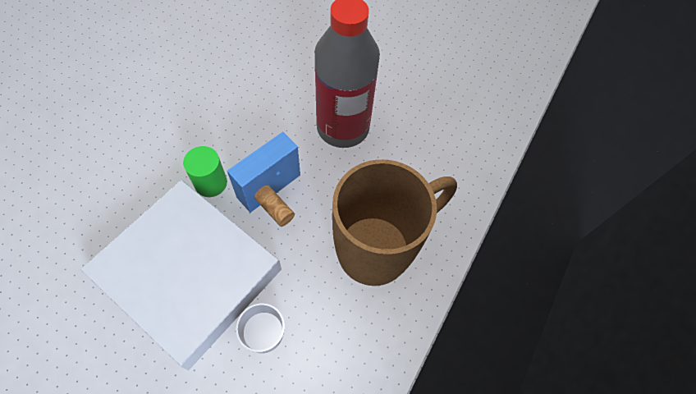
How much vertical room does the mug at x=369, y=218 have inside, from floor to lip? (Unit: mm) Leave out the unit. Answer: 95
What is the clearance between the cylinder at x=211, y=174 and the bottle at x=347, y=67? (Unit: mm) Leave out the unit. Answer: 104
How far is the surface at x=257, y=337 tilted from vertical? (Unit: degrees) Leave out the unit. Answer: 90
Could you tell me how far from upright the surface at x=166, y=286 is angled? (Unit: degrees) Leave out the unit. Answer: 90
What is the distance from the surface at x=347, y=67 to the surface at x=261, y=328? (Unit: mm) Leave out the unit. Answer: 231
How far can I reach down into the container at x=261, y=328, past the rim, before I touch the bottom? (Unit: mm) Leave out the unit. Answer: 19
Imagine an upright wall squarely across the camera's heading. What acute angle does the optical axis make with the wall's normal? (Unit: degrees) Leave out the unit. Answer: 63
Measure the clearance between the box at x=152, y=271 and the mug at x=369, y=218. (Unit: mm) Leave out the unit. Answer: 49
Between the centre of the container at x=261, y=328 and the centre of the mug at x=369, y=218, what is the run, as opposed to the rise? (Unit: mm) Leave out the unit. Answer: 122
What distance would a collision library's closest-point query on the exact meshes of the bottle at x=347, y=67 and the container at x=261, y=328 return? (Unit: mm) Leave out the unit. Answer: 178
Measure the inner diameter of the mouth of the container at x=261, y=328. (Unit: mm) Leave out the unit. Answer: 36
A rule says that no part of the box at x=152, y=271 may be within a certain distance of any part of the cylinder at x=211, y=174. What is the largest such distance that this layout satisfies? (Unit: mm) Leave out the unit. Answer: 5
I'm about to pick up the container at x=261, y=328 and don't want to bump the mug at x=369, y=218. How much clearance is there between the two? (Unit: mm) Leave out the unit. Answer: 66
